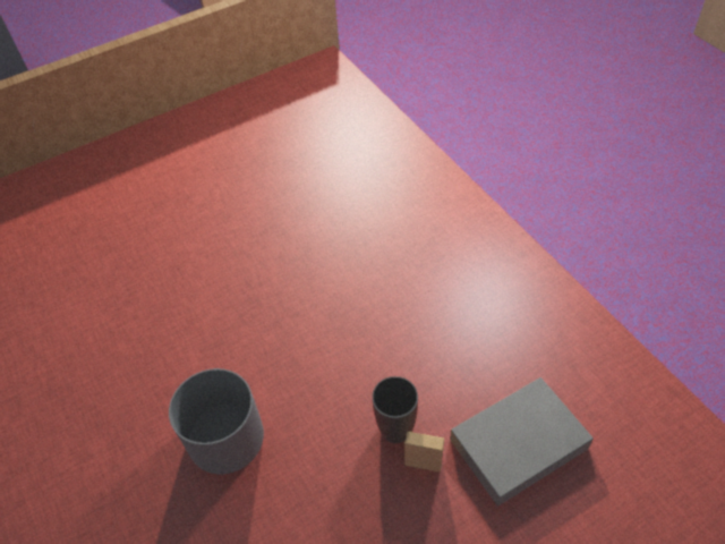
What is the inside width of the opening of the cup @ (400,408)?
Around 5 cm.
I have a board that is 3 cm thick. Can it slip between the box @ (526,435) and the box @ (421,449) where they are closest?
No.
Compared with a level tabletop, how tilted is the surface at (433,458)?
Around 90 deg.
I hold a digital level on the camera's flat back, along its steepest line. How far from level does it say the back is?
Around 38 deg.
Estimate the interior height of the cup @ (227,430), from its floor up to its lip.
Around 8 cm.
